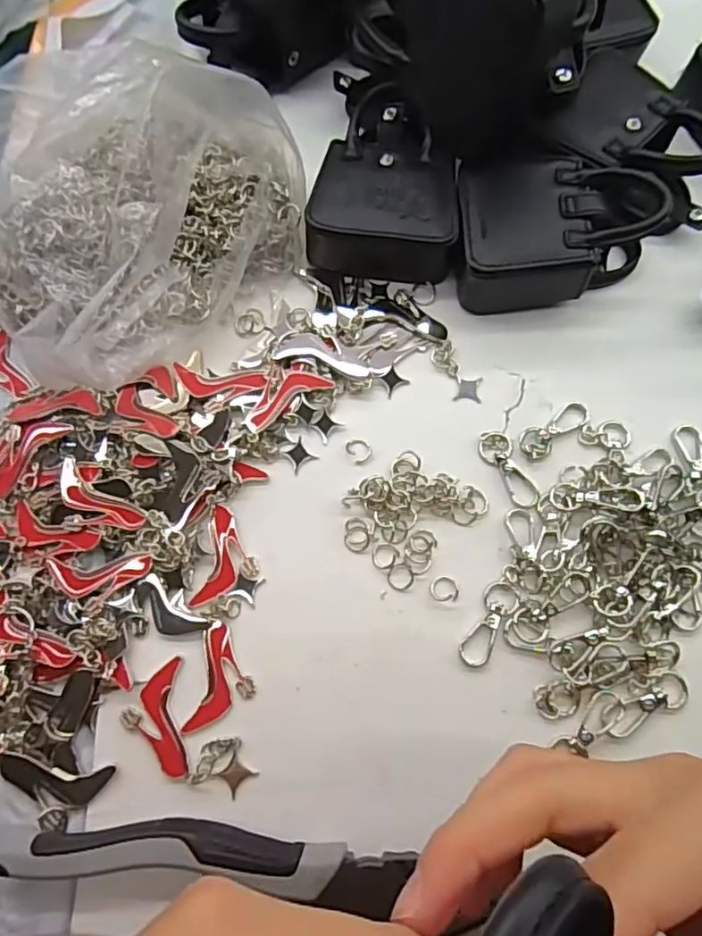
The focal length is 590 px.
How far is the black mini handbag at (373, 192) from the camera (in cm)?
31.0
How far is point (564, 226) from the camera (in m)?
0.282
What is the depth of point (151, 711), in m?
0.245
